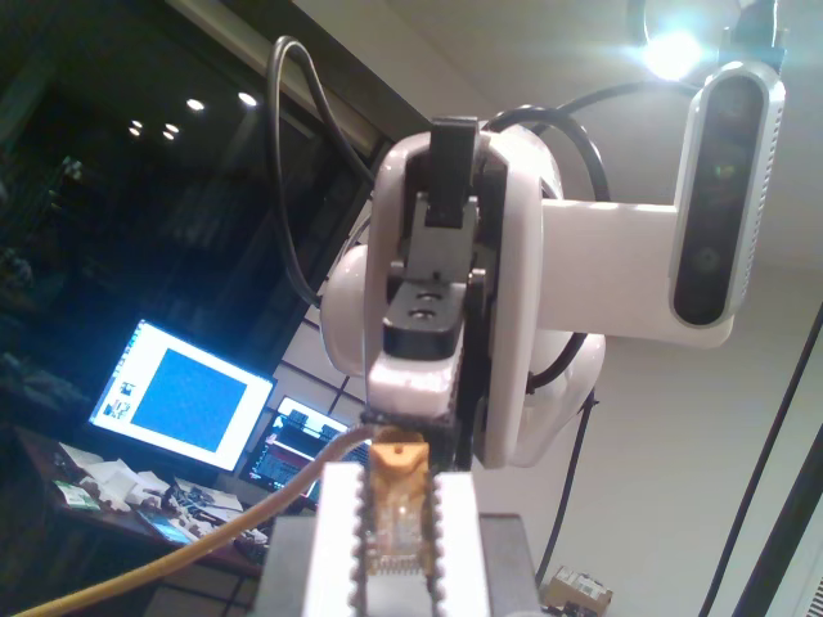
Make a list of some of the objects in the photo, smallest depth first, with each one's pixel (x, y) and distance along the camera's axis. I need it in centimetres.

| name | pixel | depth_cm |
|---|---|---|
| computer monitor | [163, 391] | 188.8 |
| computer monitor | [296, 432] | 231.2 |
| cardboard box | [567, 586] | 274.2 |

